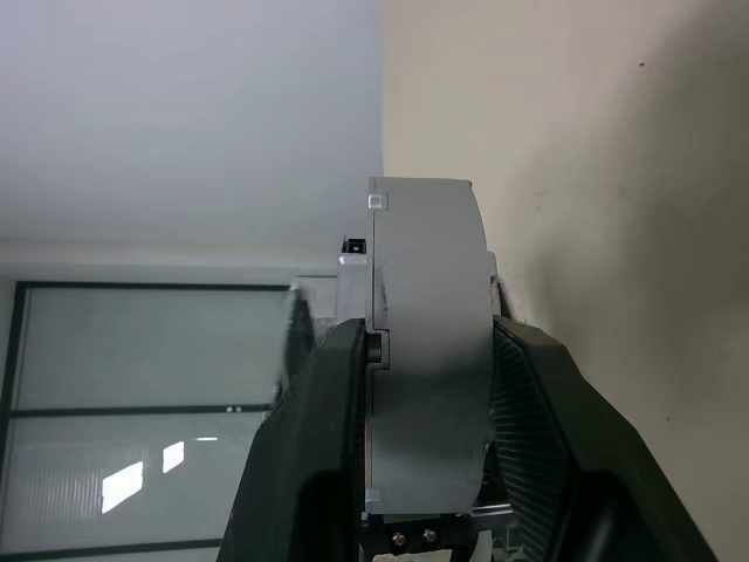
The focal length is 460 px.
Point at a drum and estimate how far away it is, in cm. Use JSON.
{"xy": [427, 329], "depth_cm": 8.7}
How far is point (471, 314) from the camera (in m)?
0.088
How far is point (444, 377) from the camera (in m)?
0.086
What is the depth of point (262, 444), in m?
0.066
